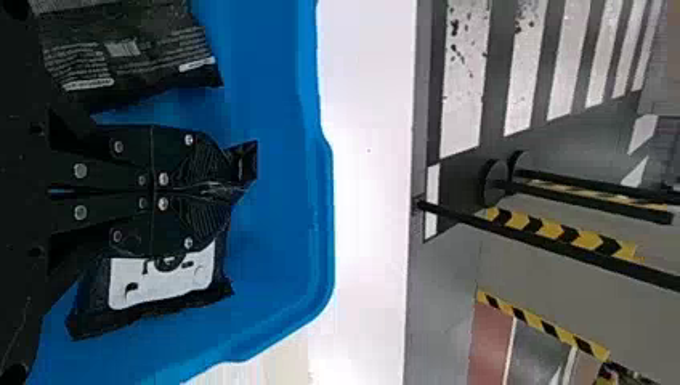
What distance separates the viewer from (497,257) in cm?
232.2

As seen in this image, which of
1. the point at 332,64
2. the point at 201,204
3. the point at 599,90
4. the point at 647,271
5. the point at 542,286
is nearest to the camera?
the point at 201,204

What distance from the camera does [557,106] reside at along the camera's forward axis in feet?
9.088

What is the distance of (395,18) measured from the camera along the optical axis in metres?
0.326

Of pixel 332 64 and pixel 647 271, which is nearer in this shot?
pixel 332 64

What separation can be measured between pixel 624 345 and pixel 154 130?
2.522 m

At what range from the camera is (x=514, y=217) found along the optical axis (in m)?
2.211

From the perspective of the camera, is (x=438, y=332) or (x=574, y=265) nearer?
(x=574, y=265)

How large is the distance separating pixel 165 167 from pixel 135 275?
0.064 m

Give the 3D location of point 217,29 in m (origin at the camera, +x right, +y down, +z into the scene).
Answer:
(-0.079, -0.104, 0.221)

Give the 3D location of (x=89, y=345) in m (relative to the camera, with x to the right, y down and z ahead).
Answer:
(-0.140, 0.086, 0.192)

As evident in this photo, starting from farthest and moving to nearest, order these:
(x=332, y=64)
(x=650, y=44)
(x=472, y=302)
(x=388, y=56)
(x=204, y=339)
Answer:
(x=650, y=44) → (x=472, y=302) → (x=388, y=56) → (x=332, y=64) → (x=204, y=339)

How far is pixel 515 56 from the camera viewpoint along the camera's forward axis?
210.9 centimetres

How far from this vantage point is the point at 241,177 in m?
0.219

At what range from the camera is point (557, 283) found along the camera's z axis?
6.777ft

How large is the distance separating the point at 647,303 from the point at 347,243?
7.068 feet

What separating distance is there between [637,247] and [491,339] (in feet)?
5.012

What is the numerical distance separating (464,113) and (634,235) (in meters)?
1.145

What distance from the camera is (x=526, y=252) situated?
216.6 cm

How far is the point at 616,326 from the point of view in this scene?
6.153 ft

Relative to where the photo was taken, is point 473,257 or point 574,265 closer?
point 574,265

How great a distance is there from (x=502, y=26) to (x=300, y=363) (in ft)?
7.002

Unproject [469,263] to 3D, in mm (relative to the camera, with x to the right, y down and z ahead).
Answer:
(861, 487, 2317)
